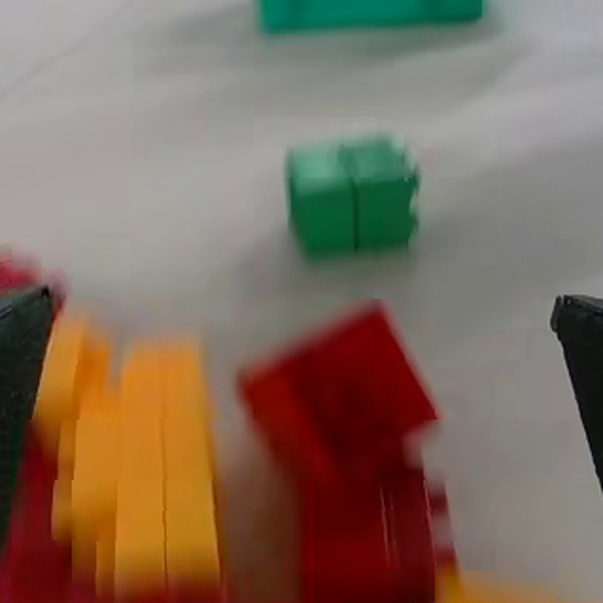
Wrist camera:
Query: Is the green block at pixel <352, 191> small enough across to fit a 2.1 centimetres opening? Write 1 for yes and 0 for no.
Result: 0
